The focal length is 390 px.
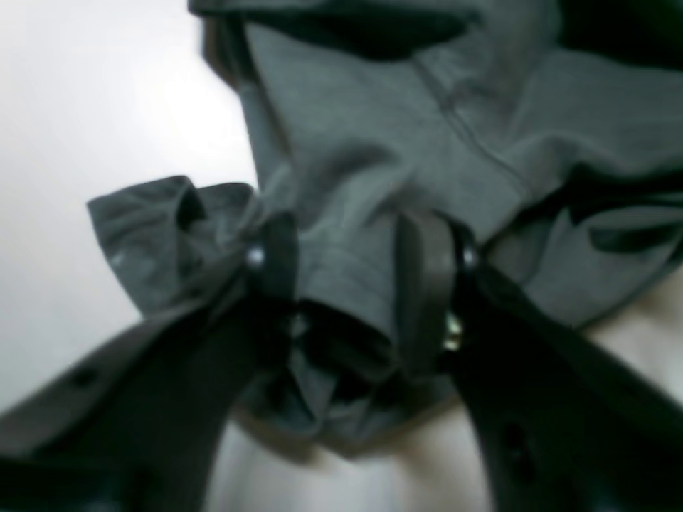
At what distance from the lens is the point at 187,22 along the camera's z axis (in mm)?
164

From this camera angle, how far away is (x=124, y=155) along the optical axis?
153 mm

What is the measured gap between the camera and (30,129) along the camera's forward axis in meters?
0.147

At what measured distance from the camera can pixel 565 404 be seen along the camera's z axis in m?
0.062

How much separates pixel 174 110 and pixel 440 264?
131 millimetres

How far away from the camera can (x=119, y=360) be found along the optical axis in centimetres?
6.2

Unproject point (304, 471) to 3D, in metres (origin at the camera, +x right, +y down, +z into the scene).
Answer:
(-0.014, 0.085, 0.151)

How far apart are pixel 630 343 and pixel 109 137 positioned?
252mm

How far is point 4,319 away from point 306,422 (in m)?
0.114

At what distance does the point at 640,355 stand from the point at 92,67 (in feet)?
0.908

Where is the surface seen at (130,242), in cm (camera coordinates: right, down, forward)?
(-6.9, -0.4, 12.9)

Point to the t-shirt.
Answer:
(430,136)

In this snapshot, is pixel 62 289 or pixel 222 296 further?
pixel 62 289

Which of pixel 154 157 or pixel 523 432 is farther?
pixel 154 157

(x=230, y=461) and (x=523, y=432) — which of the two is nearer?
(x=523, y=432)

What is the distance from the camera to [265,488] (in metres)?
0.148

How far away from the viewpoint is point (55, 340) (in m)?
0.141

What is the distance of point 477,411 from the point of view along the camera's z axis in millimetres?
89
